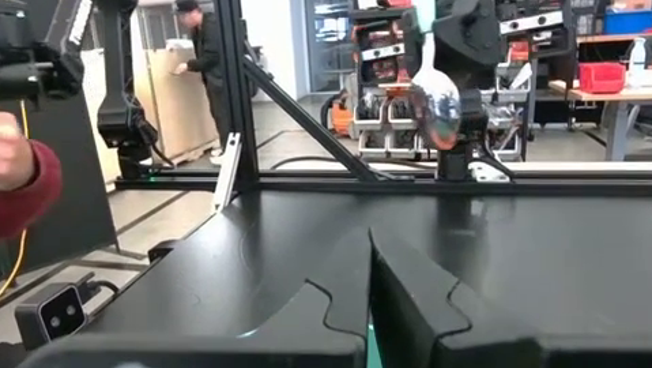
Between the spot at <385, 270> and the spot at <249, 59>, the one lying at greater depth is the spot at <249, 59>.
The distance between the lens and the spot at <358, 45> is 90.6in.
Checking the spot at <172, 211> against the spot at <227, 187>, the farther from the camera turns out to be the spot at <172, 211>.
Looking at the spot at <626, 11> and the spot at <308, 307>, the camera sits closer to the spot at <308, 307>.
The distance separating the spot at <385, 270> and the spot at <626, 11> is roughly 171.2in.
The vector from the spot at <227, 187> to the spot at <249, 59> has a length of 8.5in.
